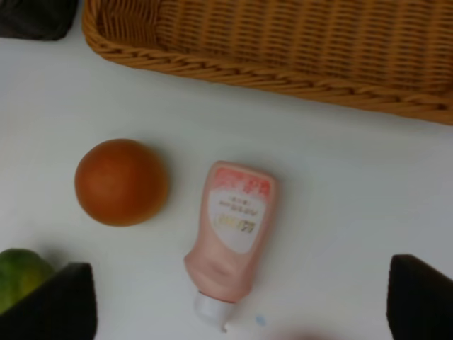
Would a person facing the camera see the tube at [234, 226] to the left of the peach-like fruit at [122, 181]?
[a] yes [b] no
[a] yes
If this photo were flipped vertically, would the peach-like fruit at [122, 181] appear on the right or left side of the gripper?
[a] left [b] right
[a] left
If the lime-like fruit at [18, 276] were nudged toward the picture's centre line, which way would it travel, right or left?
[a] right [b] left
[a] right
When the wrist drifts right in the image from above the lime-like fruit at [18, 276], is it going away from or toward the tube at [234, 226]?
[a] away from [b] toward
[b] toward
